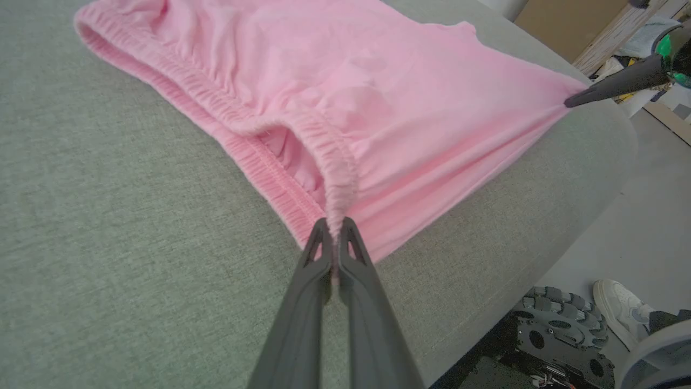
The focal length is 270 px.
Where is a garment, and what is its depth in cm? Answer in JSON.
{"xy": [370, 114], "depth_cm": 17.1}
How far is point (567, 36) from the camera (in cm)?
75.0
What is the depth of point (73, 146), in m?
0.128
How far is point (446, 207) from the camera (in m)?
0.169
